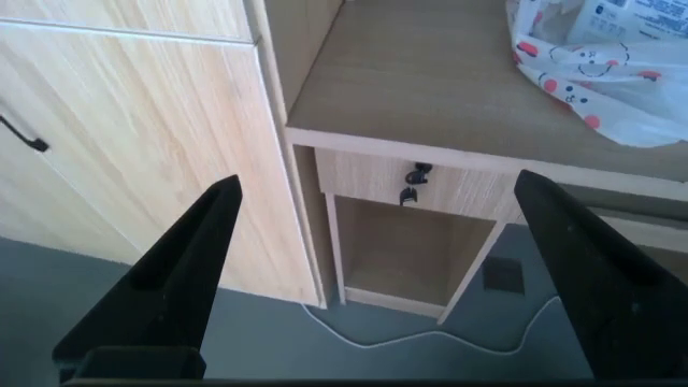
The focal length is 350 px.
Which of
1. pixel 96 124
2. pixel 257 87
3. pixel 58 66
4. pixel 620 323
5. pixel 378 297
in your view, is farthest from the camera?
pixel 378 297

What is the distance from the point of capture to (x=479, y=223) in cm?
66.8

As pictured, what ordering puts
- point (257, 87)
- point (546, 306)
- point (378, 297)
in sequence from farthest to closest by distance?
point (546, 306), point (378, 297), point (257, 87)

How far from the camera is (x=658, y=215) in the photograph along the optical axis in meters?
0.47

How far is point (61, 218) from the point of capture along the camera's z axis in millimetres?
794

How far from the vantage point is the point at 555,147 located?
41.3 cm

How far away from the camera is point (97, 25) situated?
36.8 centimetres

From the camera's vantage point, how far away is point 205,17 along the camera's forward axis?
0.34 meters

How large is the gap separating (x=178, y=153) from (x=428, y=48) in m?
0.39

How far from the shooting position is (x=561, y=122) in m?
0.44

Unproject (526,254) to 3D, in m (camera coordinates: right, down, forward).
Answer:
(0.545, 0.166, 1.091)

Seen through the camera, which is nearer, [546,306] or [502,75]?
[502,75]

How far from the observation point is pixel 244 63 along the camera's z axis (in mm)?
368

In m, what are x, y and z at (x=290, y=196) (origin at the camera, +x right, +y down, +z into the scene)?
(-0.082, -0.005, 0.541)

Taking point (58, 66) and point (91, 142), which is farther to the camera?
point (91, 142)

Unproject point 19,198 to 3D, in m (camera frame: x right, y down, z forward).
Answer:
(-0.683, -0.002, 0.756)

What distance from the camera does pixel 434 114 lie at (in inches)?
17.57

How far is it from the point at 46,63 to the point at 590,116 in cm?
63.3

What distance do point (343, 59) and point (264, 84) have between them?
17.1 centimetres

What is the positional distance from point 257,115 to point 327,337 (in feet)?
2.32

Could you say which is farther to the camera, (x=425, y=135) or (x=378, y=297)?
(x=378, y=297)

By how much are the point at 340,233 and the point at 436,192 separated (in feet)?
0.82

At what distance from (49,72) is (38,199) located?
1.415ft
